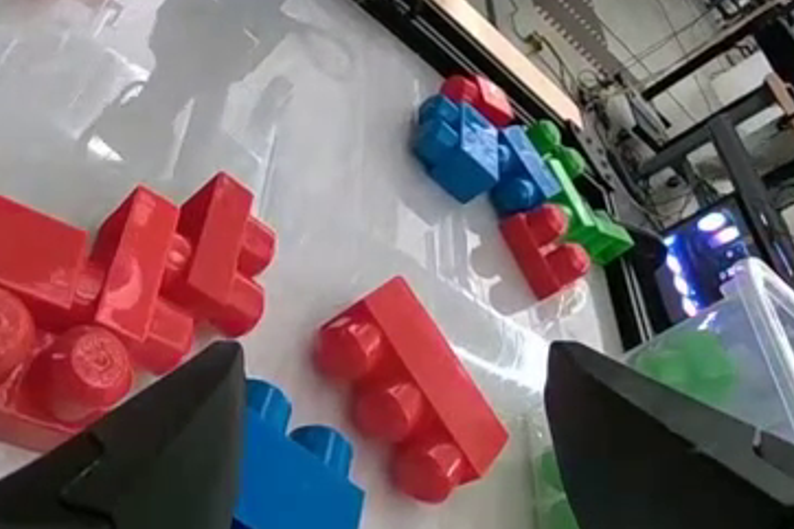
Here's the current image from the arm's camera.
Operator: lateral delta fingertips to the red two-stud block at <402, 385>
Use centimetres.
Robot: right 2.2
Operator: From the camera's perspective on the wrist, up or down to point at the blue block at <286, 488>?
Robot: down
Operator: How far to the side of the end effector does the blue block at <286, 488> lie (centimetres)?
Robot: left 2.5
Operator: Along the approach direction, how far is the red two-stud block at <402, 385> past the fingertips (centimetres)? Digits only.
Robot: 18.2
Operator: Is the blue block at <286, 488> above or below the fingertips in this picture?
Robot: below
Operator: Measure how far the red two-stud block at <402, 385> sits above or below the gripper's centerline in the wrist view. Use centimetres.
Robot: down 10.7
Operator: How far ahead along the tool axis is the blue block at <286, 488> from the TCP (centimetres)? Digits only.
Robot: 10.3
